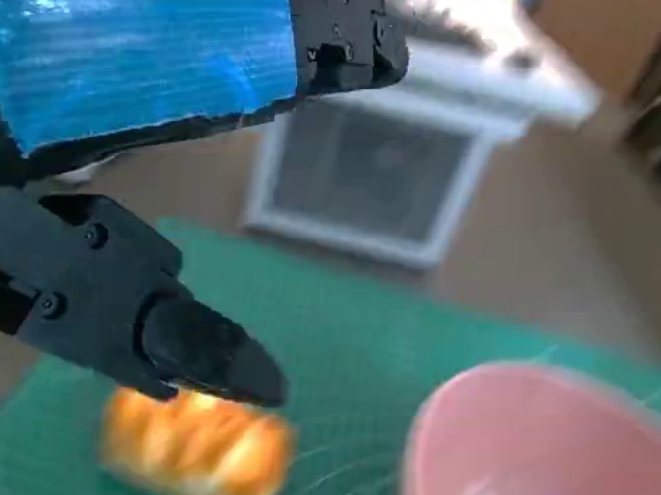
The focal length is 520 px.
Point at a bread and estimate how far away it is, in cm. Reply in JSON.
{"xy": [207, 451], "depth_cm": 28.7}
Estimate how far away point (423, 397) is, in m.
0.401
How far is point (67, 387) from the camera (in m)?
0.346
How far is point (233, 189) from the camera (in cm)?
169.9
